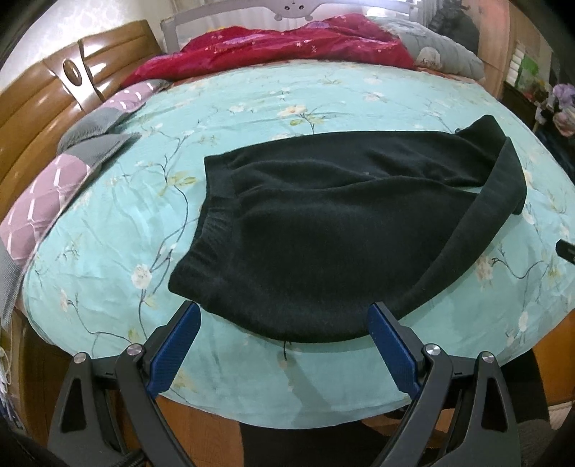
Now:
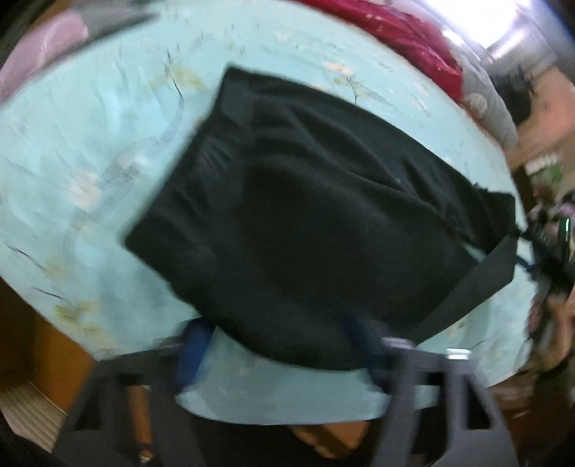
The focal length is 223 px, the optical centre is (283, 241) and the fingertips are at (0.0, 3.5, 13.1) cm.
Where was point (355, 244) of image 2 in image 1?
[333, 238]
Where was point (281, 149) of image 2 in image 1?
[257, 201]
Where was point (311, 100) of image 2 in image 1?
[272, 152]
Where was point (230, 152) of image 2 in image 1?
[225, 217]
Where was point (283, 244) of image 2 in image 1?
[276, 260]
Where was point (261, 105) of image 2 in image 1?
[236, 176]
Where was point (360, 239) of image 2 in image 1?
[339, 234]
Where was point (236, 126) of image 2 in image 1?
[223, 199]
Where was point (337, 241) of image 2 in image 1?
[317, 242]
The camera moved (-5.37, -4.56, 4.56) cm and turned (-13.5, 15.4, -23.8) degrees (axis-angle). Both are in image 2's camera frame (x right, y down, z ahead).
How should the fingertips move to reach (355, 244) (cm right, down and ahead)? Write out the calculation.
Same point in image 1: (333, 238)
Lens distortion: small
Corrected for the turn = (333, 238) rotated by (13.5, -15.4, 23.8) degrees = (282, 195)
Disparity in x = 282 - 355 = -73 px
Pixels from centre = 282 - 283 = -1 px
Depth = (focal length · move right - pixels from centre · move ahead) / disparity = (223 · (-5.37) - (-1) · 4.56) / (-73) = (-1197.51 - (-4.56)) / (-73) = -1192.95 / (-73) = 16.3 cm
Right of the camera ≈ 5.5 cm
Down from the camera ≈ 0.2 cm
Offset = (right, down, depth) - fingertips = (5.5, 0.2, 16.3) - (0.0, 3.5, 13.1) = (5.5, -3.3, 3.2) cm
Would the fingertips close on that exact spot? no
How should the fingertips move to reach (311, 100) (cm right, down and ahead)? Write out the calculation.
Same point in image 1: (272, 152)
Lens distortion: large, but it has little effect on this depth
Corrected for the turn = (272, 152) rotated by (13.5, -15.4, 23.8) degrees = (262, 71)
Disparity in x = 262 - 311 = -49 px
Pixels from centre = 262 - 283 = -21 px
Depth = (focal length · move right - pixels from centre · move ahead) / disparity = (223 · (-5.37) - (-21) · 4.56) / (-49) = (-1197.51 - (-95.76)) / (-49) = -1101.75 / (-49) = 22.5 cm
Right of the camera ≈ 3.4 cm
Down from the camera ≈ -16.9 cm
Offset = (right, down, depth) - fingertips = (3.4, -16.9, 22.5) - (0.0, 3.5, 13.1) = (3.4, -20.4, 9.4) cm
Would the fingertips close on that exact spot? no
